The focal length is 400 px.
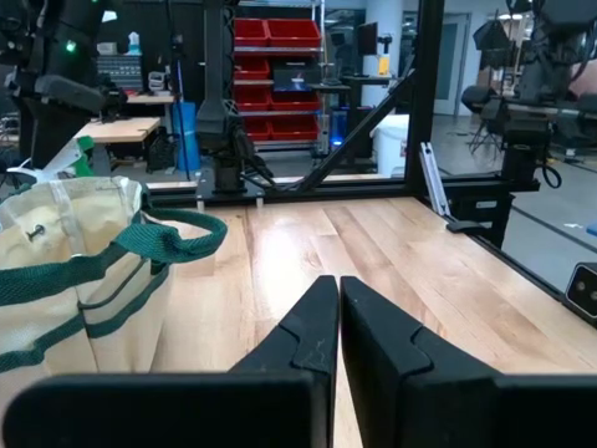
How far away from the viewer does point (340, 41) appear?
349.8 cm

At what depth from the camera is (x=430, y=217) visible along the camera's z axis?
694mm

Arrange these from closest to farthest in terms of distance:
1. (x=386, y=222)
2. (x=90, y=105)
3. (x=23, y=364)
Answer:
(x=23, y=364) < (x=90, y=105) < (x=386, y=222)

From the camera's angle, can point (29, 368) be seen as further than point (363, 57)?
No

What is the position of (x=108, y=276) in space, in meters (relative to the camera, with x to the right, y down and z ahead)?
(-0.113, 0.032, 0.240)

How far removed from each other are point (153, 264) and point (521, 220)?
2.758m

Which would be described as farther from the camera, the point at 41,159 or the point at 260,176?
the point at 260,176

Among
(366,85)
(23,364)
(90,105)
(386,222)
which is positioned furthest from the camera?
(366,85)

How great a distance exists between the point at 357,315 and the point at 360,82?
10.481ft

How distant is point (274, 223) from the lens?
67.2cm

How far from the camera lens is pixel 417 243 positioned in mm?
595

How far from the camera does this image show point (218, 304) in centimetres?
44.4

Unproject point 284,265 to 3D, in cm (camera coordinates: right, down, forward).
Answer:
(-1.9, 5.5, 53.1)

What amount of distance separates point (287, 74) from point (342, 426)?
3.000 meters

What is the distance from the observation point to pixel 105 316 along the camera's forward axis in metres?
0.241

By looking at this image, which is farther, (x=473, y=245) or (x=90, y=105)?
(x=473, y=245)

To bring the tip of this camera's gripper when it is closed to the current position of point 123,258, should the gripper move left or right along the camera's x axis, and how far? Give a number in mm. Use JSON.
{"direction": "left", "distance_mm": 120}

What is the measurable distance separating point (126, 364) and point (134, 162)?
2.597 metres

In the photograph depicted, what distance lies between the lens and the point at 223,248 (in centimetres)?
58.1

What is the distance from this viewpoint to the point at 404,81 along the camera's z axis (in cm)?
71.5

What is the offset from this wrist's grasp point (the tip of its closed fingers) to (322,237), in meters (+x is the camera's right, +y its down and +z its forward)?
(0.026, 0.000, 0.507)

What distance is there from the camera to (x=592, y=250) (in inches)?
85.20

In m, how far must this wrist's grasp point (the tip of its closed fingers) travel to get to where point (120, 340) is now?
0.200

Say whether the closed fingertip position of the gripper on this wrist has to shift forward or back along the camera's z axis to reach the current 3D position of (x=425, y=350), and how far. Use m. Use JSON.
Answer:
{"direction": "back", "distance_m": 0.044}

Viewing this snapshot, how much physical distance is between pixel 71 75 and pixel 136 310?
0.992 ft

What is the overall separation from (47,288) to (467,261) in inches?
19.07

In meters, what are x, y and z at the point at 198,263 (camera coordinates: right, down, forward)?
(-0.132, 0.052, 0.535)
